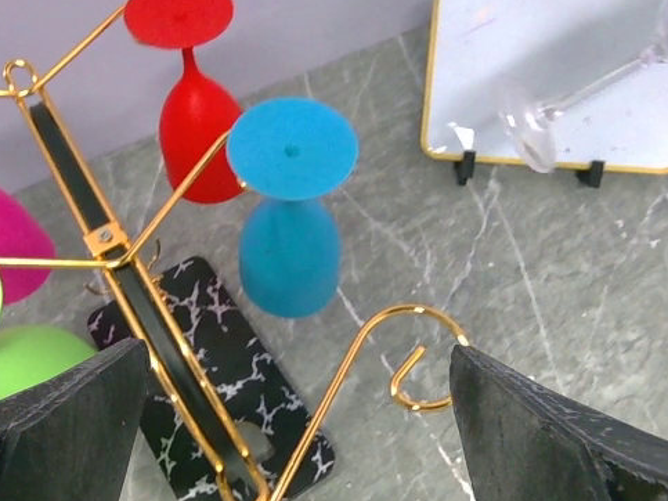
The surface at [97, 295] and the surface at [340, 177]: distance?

37.7 cm

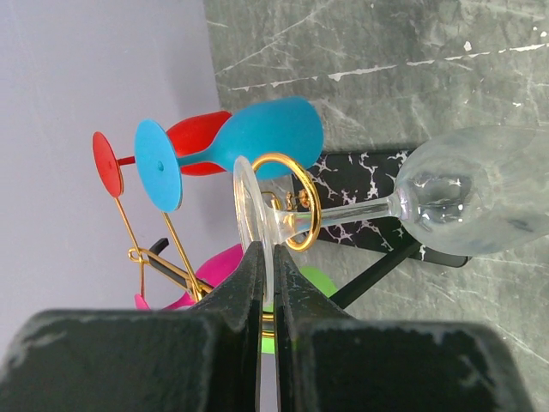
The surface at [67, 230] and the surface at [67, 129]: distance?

15.5 cm

